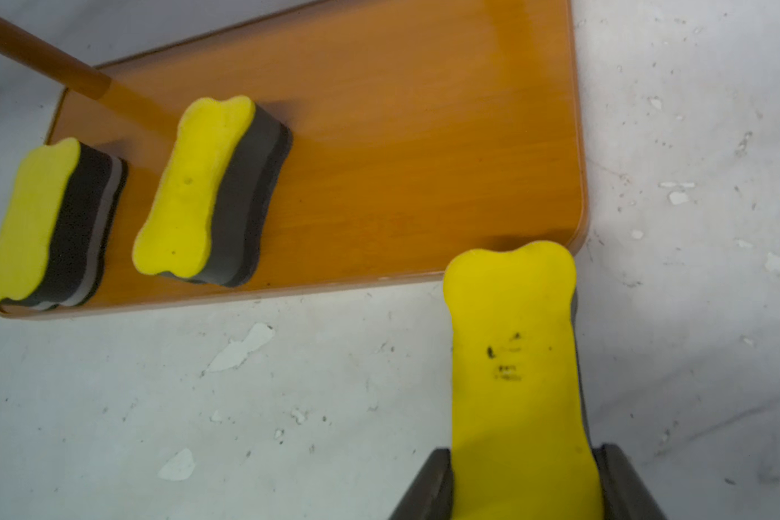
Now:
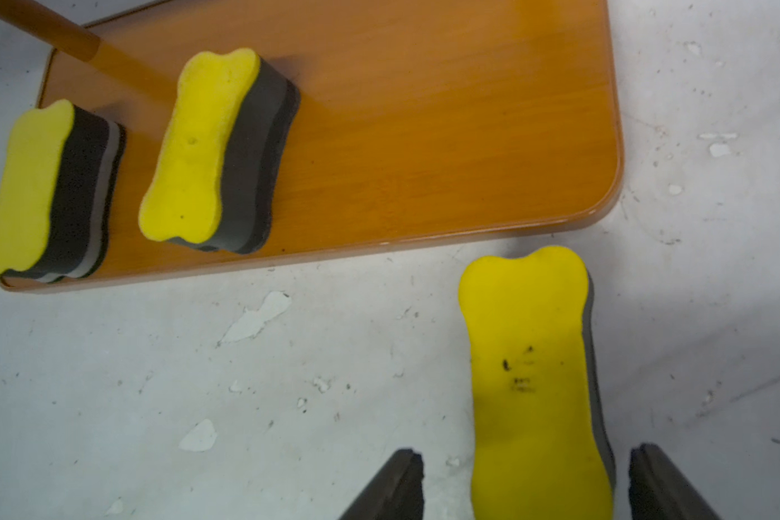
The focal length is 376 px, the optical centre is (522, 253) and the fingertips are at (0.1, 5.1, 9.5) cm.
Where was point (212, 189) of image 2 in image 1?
[203, 227]
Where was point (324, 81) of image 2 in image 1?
[315, 125]
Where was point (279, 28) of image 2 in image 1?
[277, 74]
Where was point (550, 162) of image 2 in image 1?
[520, 206]
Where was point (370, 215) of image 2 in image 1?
[352, 252]
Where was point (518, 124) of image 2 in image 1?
[492, 170]
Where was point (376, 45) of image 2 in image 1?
[365, 93]
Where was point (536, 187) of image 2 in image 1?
[507, 229]
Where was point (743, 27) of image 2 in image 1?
[701, 84]
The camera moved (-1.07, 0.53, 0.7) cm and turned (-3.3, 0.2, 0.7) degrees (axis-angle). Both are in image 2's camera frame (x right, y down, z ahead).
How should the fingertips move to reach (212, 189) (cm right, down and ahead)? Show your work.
Same point in image 1: (203, 227)
Lens distortion: small, but non-square pixels can throw off triangulation
Depth ~ 13.1 cm
Right of the camera ~ -10.9 cm
Down from the camera ~ -2.1 cm
From the fingertips = (right, down, depth) - fingertips = (-10.9, -2.1, 13.1) - (0.1, 5.1, 9.5) = (-11.0, -7.2, 3.6) cm
Would the fingertips close on that exact spot? no
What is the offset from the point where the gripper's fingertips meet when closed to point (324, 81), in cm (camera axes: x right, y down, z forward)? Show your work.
Same point in image 1: (315, 125)
Lens distortion: small, but non-square pixels can throw off triangulation
Depth ~ 15.6 cm
Right of the camera ~ -8.2 cm
Down from the camera ~ -6.6 cm
From the fingertips = (right, down, depth) - fingertips = (-8.2, -6.6, 15.6) - (0.1, 5.1, 9.5) = (-8.3, -11.7, 6.1) cm
Would the fingertips close on that exact spot? no
